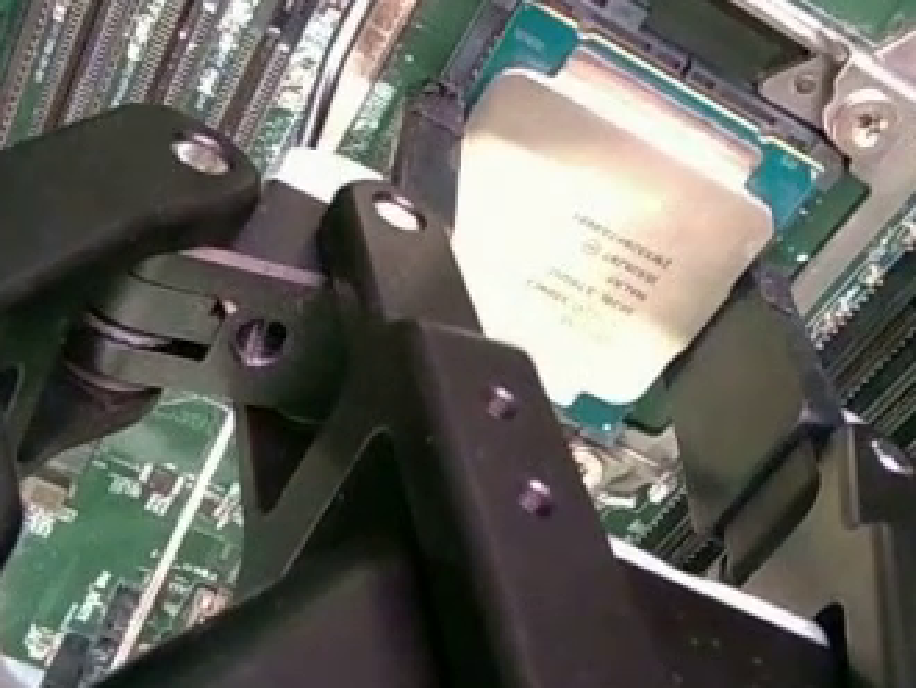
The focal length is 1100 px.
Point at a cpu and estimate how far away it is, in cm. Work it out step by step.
Pixel: (614, 228)
Edges: (462, 138), (722, 303)
Size in the image = √((722 − 462)² + (303 − 138)²) = 308 px
True size ≈ 4.3 cm
Depth = focal length × true size ÷ size in the image = 1100 × 4.3 ÷ 308 = 15.4 cm
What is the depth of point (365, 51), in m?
0.14
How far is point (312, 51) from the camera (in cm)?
14.1
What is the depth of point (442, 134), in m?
0.14
